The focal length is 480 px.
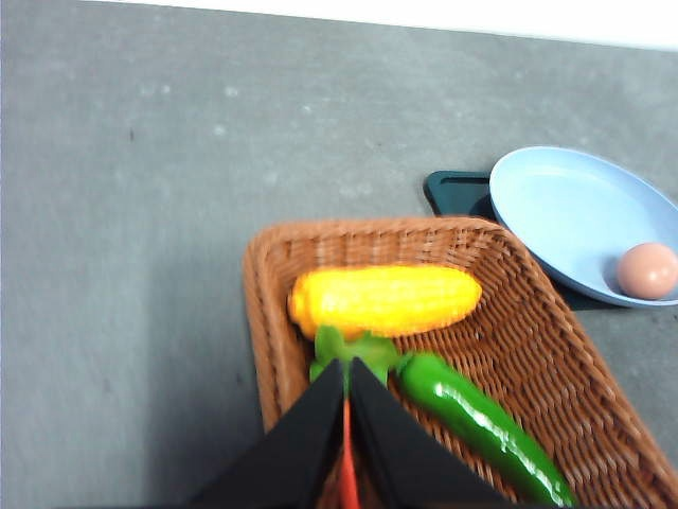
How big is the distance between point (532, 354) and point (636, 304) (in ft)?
0.421

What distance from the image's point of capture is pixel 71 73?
0.496m

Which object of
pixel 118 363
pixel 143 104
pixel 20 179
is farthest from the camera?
pixel 143 104

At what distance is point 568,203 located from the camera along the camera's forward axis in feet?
1.623

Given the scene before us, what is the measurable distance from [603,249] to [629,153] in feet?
0.734

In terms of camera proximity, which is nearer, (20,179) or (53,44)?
(20,179)

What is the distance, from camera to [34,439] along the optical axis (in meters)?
0.261

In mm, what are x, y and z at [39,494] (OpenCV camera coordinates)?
(-159, 123, 244)

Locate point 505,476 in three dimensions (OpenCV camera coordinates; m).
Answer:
(0.085, 0.124, 0.270)

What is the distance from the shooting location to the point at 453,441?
0.288 meters

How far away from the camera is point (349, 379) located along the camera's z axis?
0.373 feet

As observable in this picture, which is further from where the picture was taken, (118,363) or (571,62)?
(571,62)

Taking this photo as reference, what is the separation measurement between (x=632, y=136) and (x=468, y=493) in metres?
0.696

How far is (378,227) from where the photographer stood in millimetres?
332

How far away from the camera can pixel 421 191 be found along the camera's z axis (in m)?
0.474

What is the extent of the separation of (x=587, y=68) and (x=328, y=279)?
2.247 ft

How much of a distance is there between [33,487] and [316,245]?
0.202 m

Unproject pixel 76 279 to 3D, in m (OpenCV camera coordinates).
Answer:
(-0.190, 0.018, 0.334)

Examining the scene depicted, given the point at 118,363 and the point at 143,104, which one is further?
the point at 143,104

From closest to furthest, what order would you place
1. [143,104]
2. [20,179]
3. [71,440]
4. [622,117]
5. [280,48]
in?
[71,440] → [20,179] → [143,104] → [280,48] → [622,117]

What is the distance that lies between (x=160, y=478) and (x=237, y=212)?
0.701ft

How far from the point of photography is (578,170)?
52.3cm

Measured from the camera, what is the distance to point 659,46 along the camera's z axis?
901 millimetres
